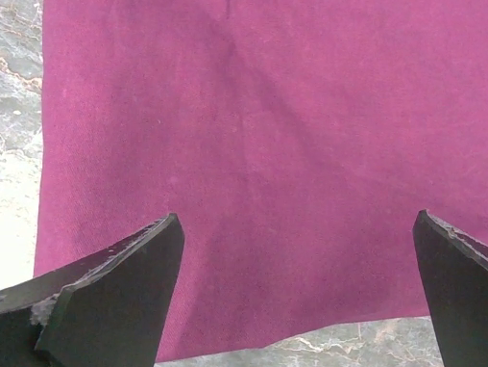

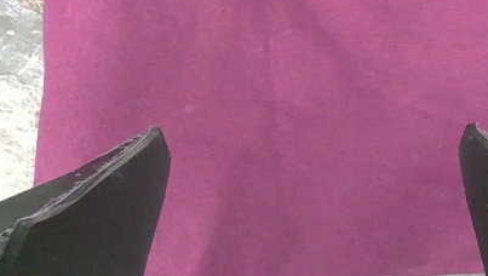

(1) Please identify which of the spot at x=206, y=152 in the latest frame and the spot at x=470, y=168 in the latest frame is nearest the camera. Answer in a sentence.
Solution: Of the spot at x=206, y=152 in the latest frame and the spot at x=470, y=168 in the latest frame, the shallower in depth is the spot at x=470, y=168 in the latest frame.
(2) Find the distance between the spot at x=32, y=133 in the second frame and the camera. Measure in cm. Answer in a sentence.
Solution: The camera's distance to the spot at x=32, y=133 in the second frame comes out to 28.6 cm.
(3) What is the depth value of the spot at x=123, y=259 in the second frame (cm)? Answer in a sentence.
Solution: The camera sees the spot at x=123, y=259 in the second frame at a depth of 12.4 cm.
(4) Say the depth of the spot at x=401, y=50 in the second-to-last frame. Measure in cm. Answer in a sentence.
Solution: Seen from the camera, the spot at x=401, y=50 in the second-to-last frame lies at a depth of 25.5 cm.
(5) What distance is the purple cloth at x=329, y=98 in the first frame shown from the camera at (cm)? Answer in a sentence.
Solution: From where the picture was taken, the purple cloth at x=329, y=98 in the first frame shown is about 24.2 cm away.
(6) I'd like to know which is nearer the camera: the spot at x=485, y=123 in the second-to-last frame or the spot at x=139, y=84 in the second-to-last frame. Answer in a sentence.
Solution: Looking at the spot at x=485, y=123 in the second-to-last frame and the spot at x=139, y=84 in the second-to-last frame, what sits nearer the lens is the spot at x=139, y=84 in the second-to-last frame.
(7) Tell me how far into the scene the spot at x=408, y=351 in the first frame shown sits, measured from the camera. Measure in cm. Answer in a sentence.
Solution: Judging by eye, the spot at x=408, y=351 in the first frame shown is 28.0 cm from the camera.
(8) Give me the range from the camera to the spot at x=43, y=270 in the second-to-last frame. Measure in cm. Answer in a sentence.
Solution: Relative to the camera, the spot at x=43, y=270 in the second-to-last frame sits at a depth of 19.2 cm.
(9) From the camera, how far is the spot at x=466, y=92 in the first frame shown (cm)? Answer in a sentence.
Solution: From the lens, the spot at x=466, y=92 in the first frame shown is about 25.7 cm away.
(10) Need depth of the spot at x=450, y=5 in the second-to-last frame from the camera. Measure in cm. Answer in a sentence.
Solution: Measured from the camera, the spot at x=450, y=5 in the second-to-last frame is 26.4 cm away.
